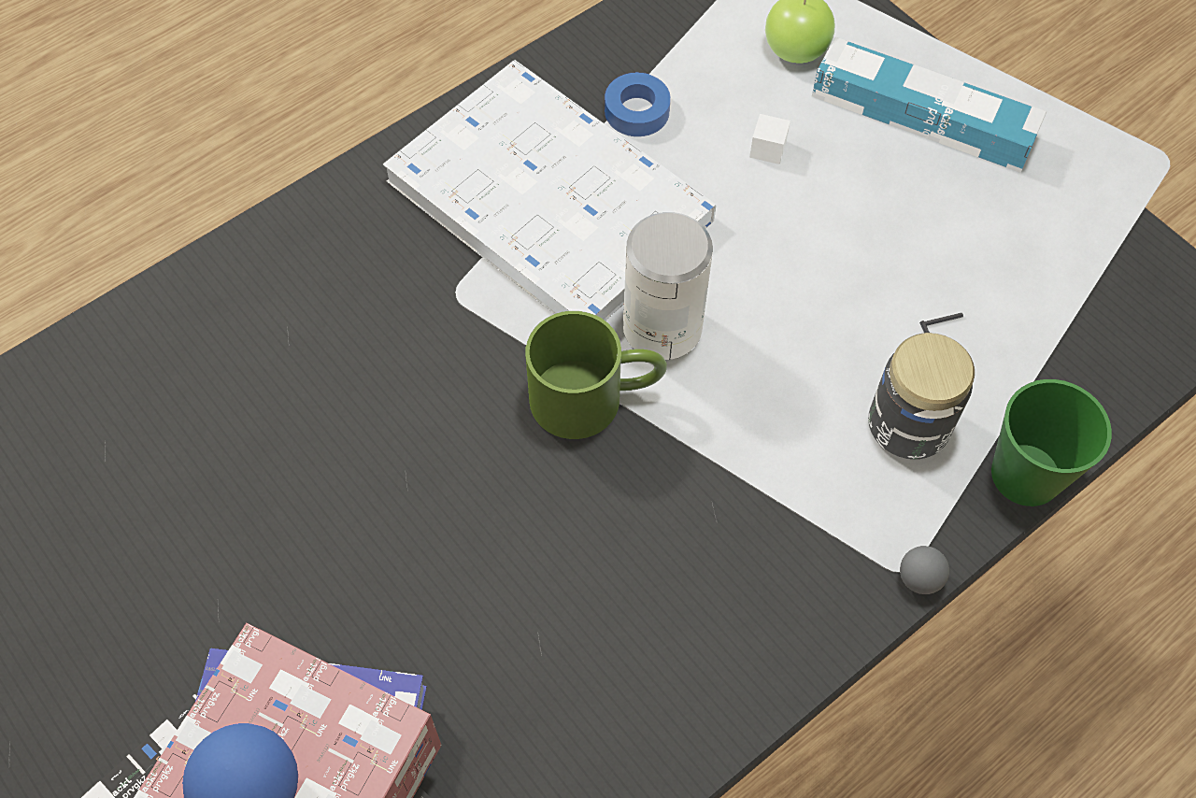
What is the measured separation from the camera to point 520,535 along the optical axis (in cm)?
105.7

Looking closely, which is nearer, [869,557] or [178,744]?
[178,744]

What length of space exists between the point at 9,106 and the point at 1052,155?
1850mm

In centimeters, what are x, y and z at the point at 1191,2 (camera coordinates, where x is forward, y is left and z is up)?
(250.9, -108.8, 72.6)

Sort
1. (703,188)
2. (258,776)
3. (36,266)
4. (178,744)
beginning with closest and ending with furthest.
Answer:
1. (258,776)
2. (178,744)
3. (703,188)
4. (36,266)

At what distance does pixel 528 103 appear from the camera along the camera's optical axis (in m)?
1.23

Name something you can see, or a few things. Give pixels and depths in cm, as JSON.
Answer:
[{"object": "can", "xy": [666, 283], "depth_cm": 102.8}, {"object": "jar", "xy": [921, 395], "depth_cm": 100.9}]

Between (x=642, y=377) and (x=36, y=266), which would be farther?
(x=36, y=266)

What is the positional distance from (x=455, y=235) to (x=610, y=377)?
0.786 feet

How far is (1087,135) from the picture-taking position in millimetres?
1249

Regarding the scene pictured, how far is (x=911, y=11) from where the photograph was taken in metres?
2.50

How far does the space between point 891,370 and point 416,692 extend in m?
0.42

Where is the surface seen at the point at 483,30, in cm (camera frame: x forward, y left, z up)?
(246.7, 20.6, 66.4)

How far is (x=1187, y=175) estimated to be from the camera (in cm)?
231.6

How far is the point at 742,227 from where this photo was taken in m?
1.20

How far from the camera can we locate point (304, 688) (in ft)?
2.87

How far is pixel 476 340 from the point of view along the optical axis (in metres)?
1.14

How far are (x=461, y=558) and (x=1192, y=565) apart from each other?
1.34 meters
